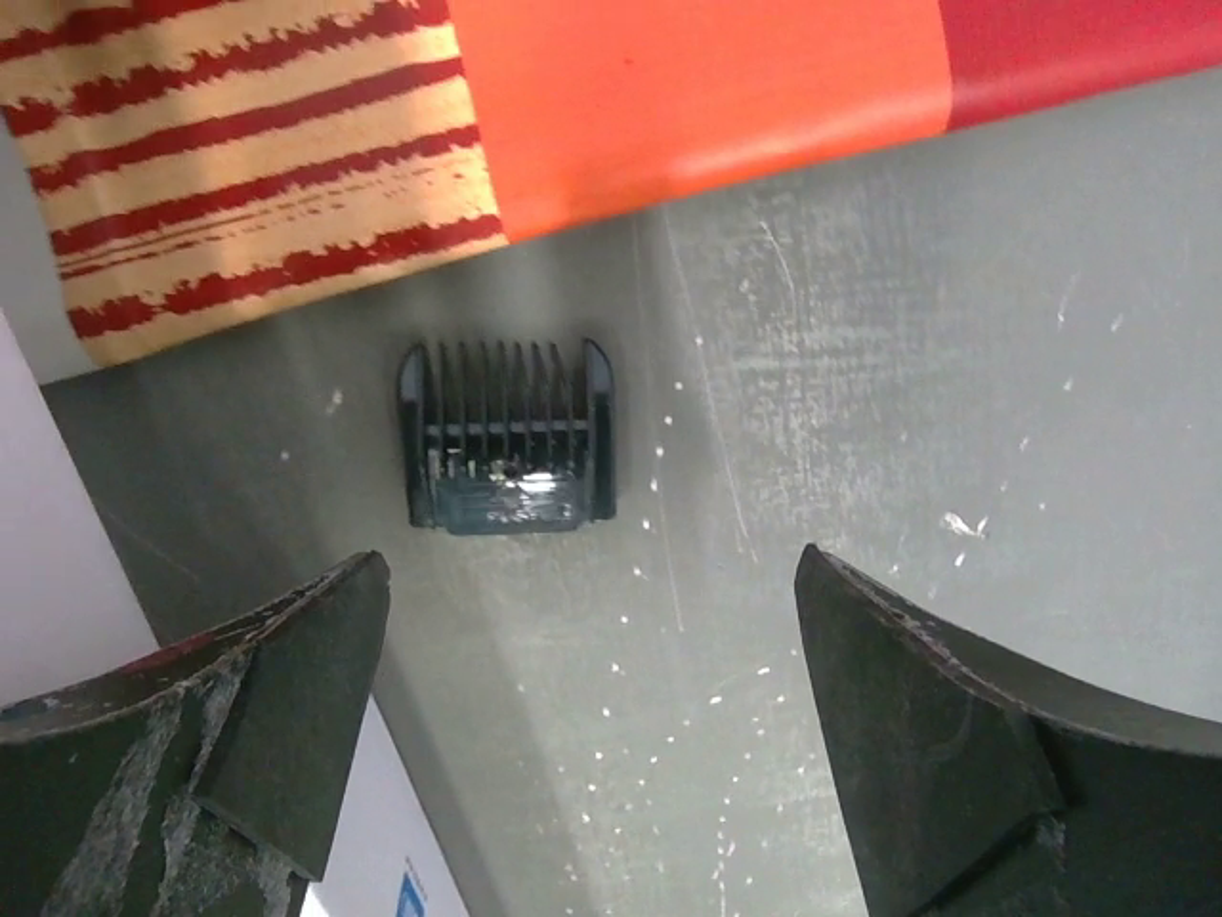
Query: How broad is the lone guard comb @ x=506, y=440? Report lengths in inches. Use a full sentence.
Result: To fit around the lone guard comb @ x=506, y=440, the fingers should spread 1.9 in.
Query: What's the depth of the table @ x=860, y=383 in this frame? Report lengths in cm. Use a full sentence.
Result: Relative to the camera, the table @ x=860, y=383 sits at a depth of 18.1 cm.
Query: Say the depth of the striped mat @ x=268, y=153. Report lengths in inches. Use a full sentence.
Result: The striped mat @ x=268, y=153 has a depth from the camera of 5.8 in.
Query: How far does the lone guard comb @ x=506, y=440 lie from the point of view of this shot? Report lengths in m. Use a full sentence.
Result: In this image, the depth of the lone guard comb @ x=506, y=440 is roughly 0.169 m.
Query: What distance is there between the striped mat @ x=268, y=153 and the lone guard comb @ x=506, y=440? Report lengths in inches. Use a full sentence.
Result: The striped mat @ x=268, y=153 and the lone guard comb @ x=506, y=440 are 3.0 in apart.
